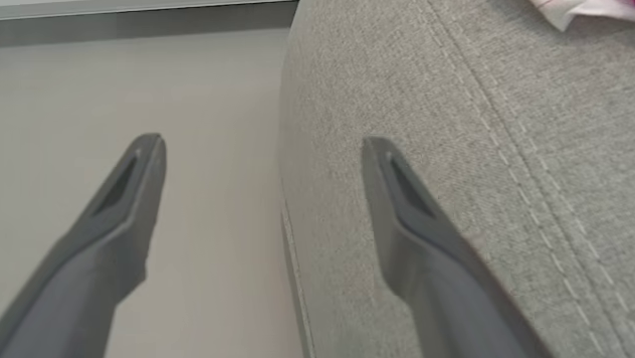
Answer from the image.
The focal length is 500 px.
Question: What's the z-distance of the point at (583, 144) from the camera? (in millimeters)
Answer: 146 mm

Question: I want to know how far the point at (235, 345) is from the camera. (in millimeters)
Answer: 430 mm

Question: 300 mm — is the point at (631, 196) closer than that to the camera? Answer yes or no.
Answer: yes

